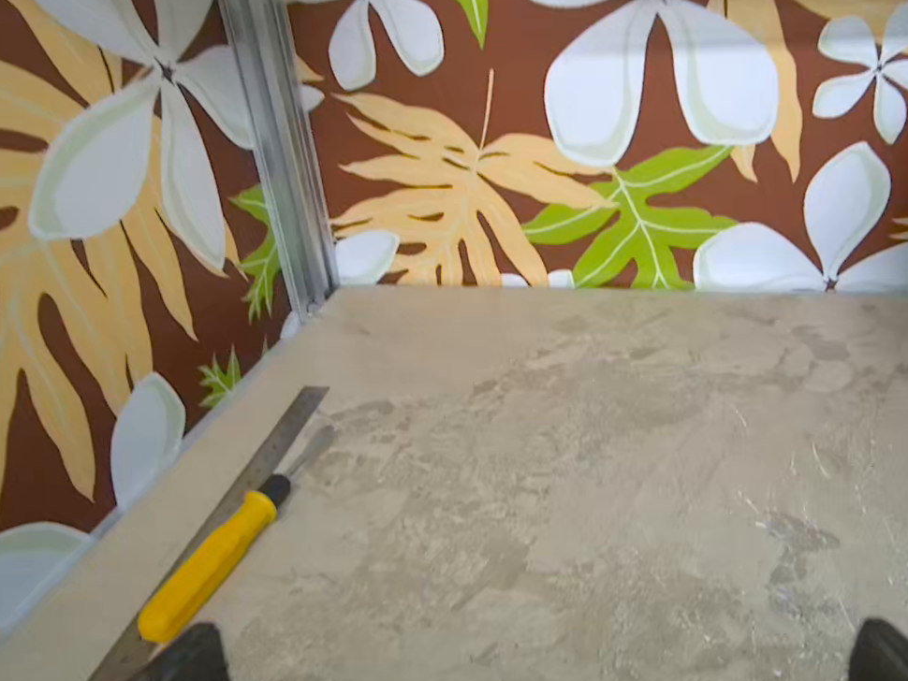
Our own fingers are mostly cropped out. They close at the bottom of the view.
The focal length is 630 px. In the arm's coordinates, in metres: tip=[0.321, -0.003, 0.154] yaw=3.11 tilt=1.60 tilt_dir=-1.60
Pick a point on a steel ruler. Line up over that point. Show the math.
Steel ruler: pixel (285, 435)
Where the gripper would land: below the image
Offset right in the image ≈ -0.169 m
Offset up in the image ≈ 0.255 m
Image right, in the arm's axes = (cos(yaw), sin(yaw)) = (cos(3.11), sin(3.11)) = (-1.000, 0.032)
Image up, in the arm's axes = (-sin(yaw), cos(yaw)) = (-0.032, -1.000)
Move = offset right × image right + offset up × image up = -0.169 × (-1.000, 0.032) + 0.255 × (-0.032, -1.000) = (0.161, -0.260) m
New position = tip + move = (0.321, -0.003) + (0.161, -0.260) = (0.482, -0.263) m
Length of the move = √(0.161² + (-0.260)²) = 0.306 m
Lined up already (within 0.02 m)? 0.306 ≥ 0.02, so no
